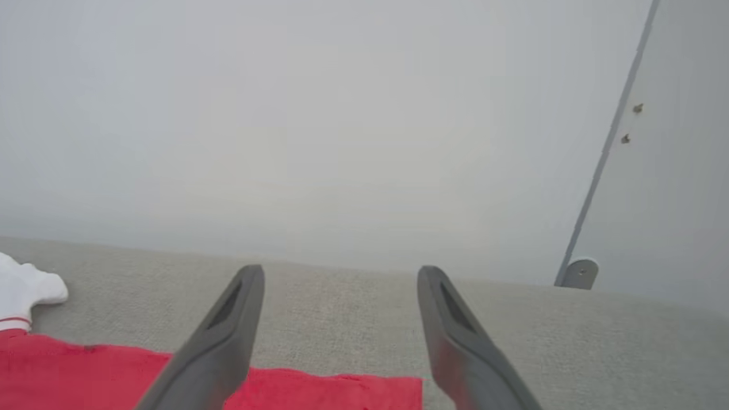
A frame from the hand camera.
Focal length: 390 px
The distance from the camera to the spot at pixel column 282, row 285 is 33.6 centimeters.
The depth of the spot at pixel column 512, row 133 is 45.6 centimeters.
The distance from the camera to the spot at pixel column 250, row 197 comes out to 53.3 centimeters.
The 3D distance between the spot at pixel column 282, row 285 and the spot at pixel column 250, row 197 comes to 23.0 centimeters.
